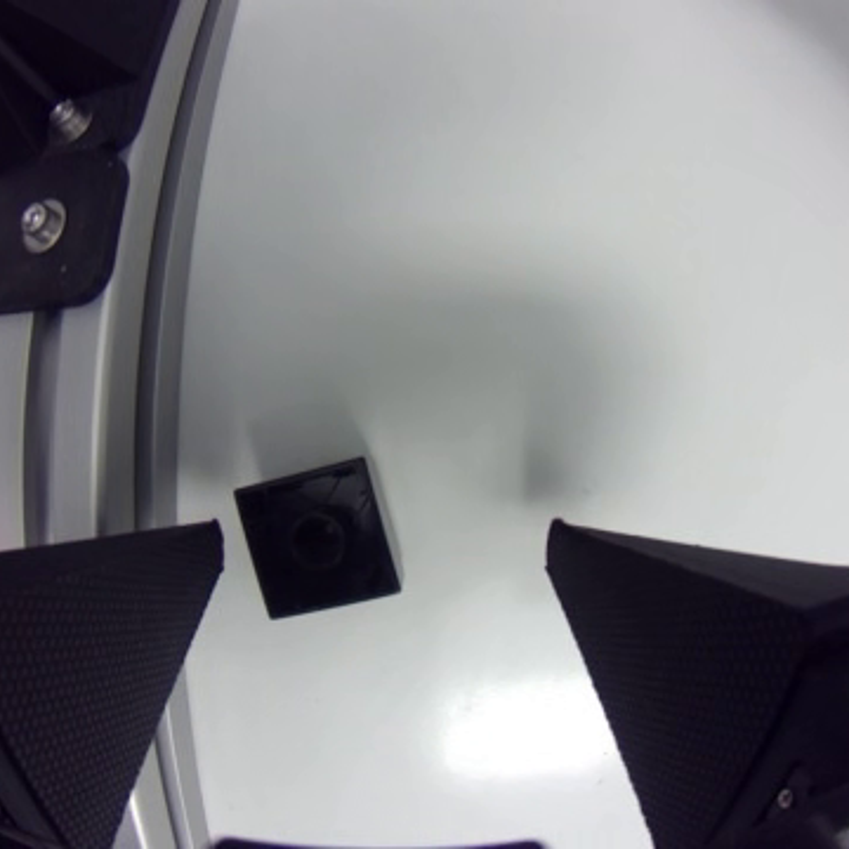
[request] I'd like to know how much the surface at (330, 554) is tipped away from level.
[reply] approximately 1°
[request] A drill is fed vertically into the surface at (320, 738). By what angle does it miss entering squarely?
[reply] approximately 0°
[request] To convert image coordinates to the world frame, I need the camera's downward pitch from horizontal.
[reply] approximately 87°
